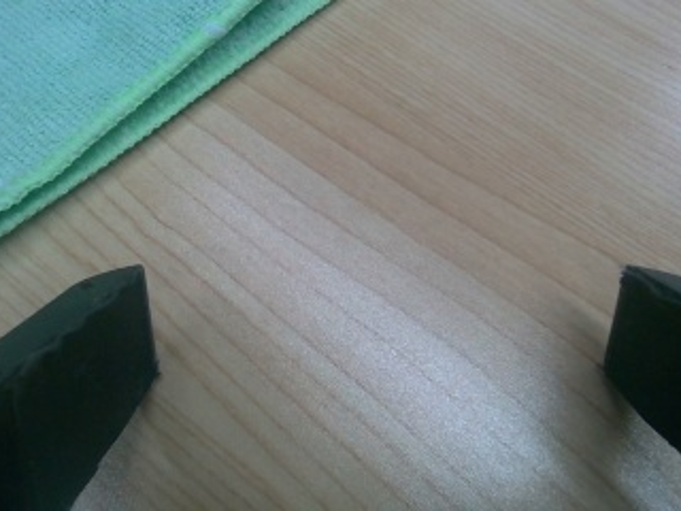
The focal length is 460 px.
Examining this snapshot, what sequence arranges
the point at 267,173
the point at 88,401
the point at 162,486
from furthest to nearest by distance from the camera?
the point at 267,173
the point at 162,486
the point at 88,401

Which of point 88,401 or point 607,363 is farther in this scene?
point 607,363

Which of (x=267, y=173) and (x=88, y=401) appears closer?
(x=88, y=401)

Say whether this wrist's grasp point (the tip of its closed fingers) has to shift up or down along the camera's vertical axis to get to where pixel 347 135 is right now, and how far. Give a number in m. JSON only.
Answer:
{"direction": "up", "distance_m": 0.039}

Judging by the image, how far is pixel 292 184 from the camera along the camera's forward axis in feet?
0.384

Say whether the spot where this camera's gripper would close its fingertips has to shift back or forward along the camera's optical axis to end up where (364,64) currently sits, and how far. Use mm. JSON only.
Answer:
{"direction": "forward", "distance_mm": 23}

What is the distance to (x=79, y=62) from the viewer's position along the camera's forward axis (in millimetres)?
127

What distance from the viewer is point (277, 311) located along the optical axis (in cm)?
10.3

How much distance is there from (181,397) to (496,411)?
0.211 feet

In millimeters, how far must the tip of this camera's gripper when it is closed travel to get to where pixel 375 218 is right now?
15

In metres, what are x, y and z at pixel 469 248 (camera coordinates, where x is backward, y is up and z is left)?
(-0.110, 0.002, -0.030)

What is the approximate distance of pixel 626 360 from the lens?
0.262ft

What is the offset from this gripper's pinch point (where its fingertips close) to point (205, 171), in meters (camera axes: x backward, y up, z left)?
(-0.006, 0.028, 0.043)

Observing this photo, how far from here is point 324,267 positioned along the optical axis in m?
0.107

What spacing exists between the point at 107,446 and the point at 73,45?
11.3 centimetres

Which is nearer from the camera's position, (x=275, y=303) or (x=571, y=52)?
(x=275, y=303)

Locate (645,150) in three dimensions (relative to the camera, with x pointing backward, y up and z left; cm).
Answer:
(-12.2, 2.8, -8.1)

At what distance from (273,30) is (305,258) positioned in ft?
0.248

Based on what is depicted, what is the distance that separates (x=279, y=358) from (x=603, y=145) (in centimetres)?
10.0

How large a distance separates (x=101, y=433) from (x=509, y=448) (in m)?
0.074

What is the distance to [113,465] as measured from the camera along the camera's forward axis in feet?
0.293

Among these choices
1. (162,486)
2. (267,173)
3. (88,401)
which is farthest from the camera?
(267,173)

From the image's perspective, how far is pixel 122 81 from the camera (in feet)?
0.404

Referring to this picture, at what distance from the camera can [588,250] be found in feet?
0.359

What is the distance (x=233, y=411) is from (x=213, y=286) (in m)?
0.028

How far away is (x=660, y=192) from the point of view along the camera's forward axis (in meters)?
0.116

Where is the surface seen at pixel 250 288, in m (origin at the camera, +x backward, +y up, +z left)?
(-0.105, -0.007, 0.021)
